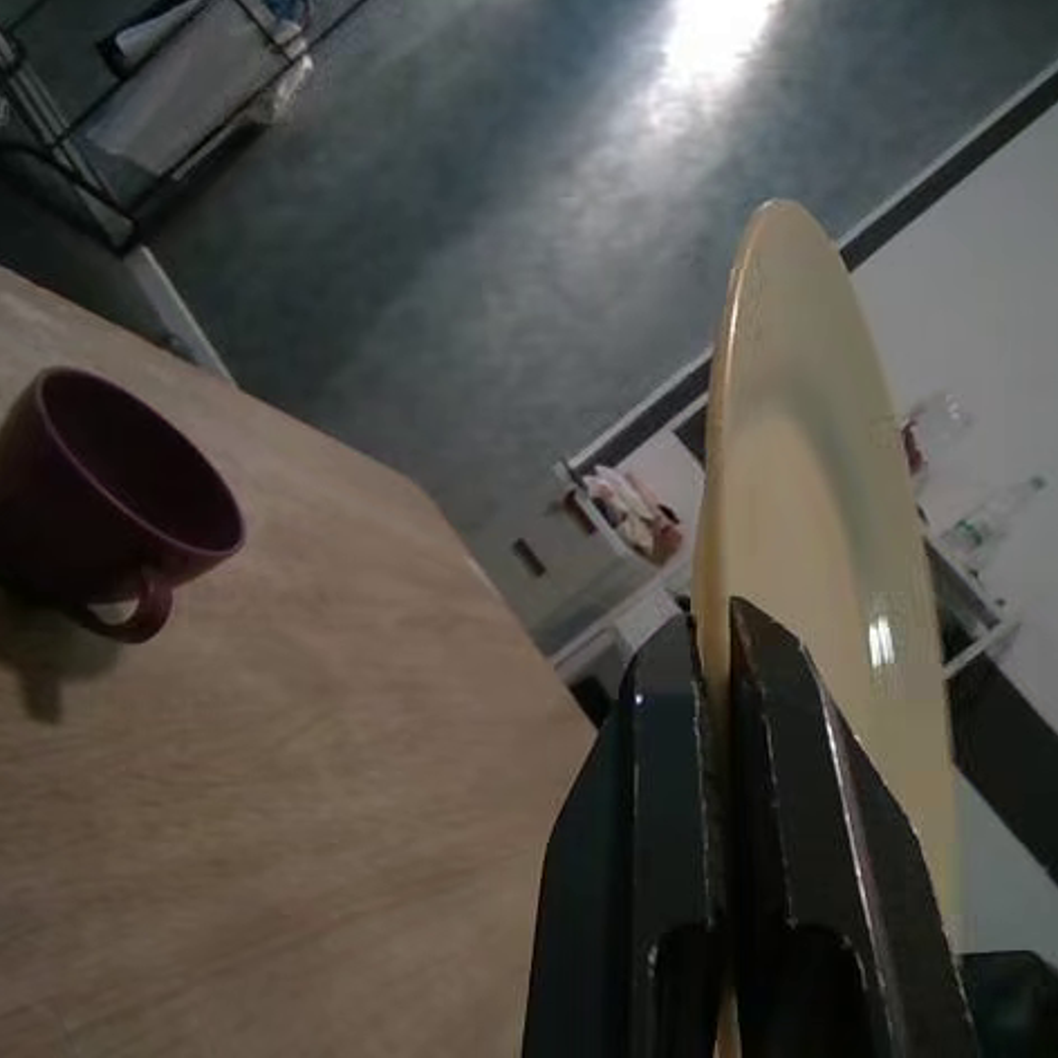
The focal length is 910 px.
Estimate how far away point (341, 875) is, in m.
0.408
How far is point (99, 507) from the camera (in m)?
0.320
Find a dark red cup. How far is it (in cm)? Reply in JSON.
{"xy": [99, 503], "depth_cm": 31.9}
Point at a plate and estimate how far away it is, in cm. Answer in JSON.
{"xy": [810, 565], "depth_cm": 19.5}
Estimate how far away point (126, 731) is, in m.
0.351
